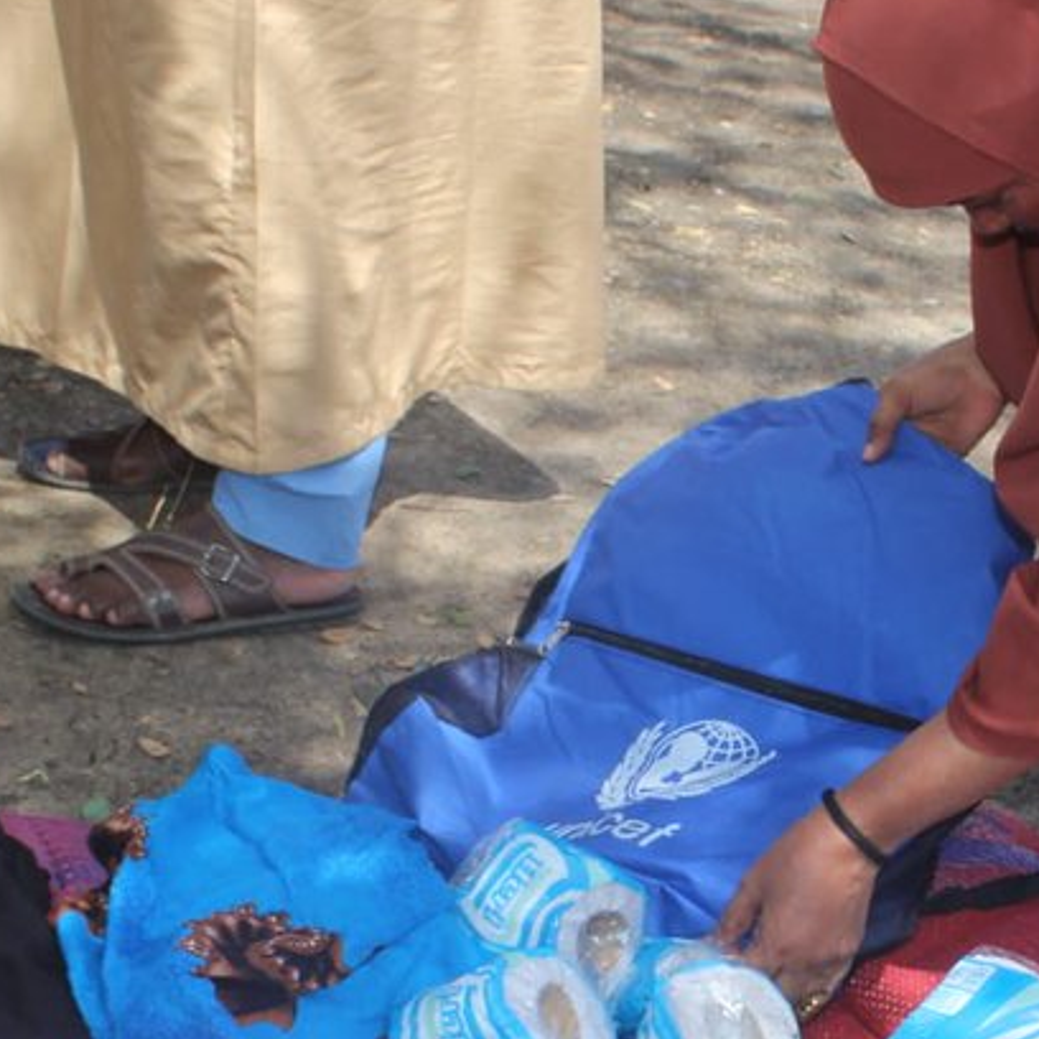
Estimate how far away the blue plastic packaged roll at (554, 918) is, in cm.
248.4
